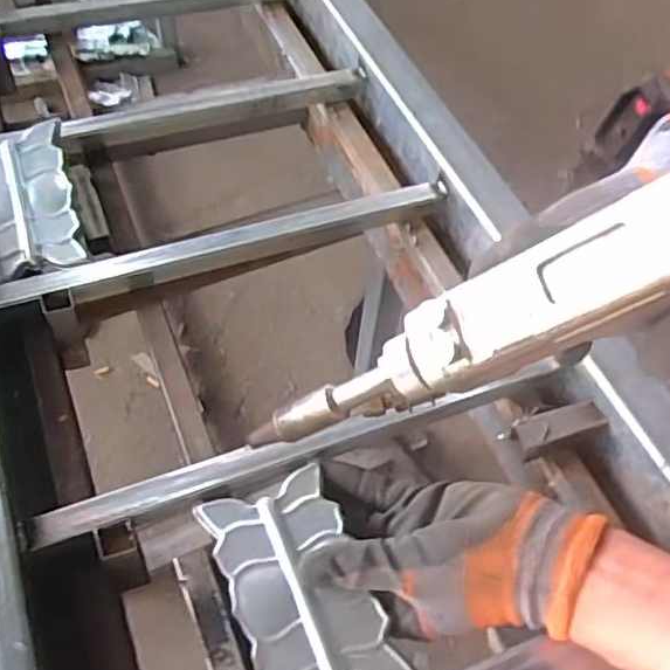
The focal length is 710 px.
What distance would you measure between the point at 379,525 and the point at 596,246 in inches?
9.84

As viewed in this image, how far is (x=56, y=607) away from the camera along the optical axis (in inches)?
16.02

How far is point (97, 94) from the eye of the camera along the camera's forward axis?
2.001m

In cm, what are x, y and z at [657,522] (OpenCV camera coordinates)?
(20.5, 11.9, 44.8)

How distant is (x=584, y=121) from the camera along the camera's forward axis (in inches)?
77.20

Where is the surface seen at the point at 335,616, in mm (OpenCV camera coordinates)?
(0, 156, 387)

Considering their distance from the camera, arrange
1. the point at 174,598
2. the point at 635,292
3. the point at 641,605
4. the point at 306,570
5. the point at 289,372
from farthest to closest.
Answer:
the point at 289,372 > the point at 174,598 > the point at 306,570 > the point at 641,605 > the point at 635,292

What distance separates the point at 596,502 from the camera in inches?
18.01

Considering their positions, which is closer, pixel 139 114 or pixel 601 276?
pixel 601 276

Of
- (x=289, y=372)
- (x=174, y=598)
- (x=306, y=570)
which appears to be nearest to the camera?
(x=306, y=570)

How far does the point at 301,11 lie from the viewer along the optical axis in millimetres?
772

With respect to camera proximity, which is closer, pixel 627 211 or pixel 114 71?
pixel 627 211

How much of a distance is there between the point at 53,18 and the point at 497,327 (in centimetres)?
63.8

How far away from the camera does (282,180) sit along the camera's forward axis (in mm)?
1624

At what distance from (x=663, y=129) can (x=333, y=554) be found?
25.9 centimetres

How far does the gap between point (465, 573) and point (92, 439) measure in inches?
47.01

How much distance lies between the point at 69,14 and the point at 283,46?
0.705 ft

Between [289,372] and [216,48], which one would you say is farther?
[216,48]

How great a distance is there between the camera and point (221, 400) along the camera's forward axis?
1.439 m

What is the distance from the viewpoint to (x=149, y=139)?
0.645m

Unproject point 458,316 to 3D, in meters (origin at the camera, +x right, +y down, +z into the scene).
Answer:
(0.046, -0.007, 0.263)

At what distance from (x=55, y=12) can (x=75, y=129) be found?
7.08 inches

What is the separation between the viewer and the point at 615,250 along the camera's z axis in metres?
0.232
